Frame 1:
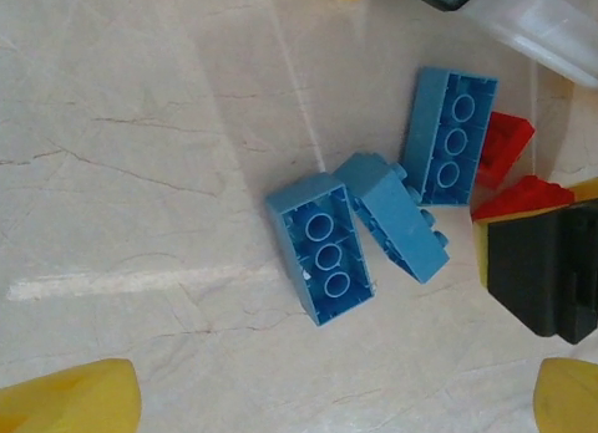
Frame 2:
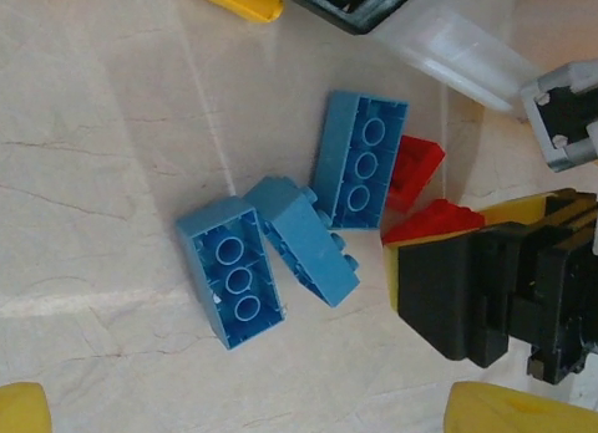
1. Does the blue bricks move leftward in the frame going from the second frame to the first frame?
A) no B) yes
A) no
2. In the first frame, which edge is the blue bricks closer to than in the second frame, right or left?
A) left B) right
B) right
